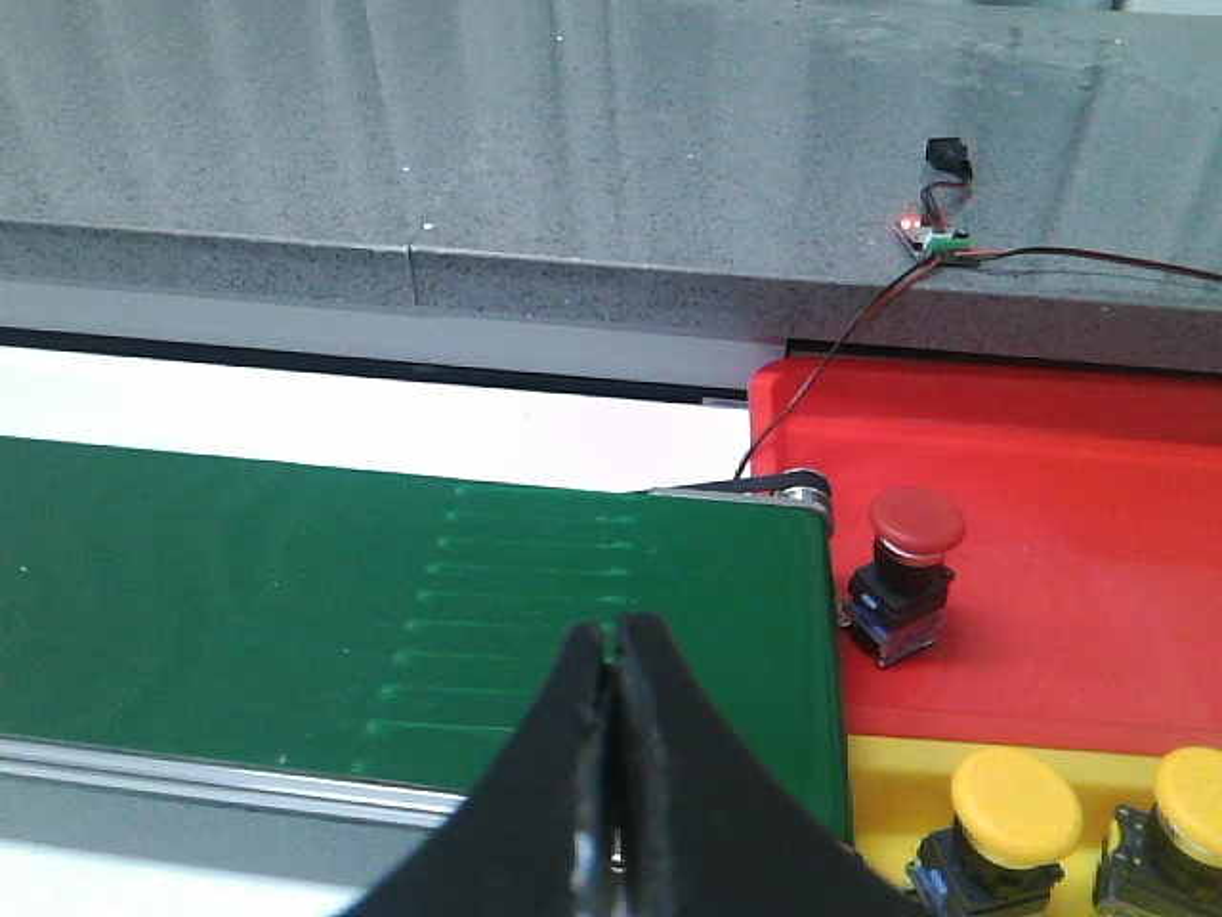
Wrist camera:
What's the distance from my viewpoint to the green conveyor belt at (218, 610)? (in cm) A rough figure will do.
35
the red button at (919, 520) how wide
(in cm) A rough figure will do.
4
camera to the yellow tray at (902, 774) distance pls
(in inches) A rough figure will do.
14
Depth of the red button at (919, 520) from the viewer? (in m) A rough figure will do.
0.38
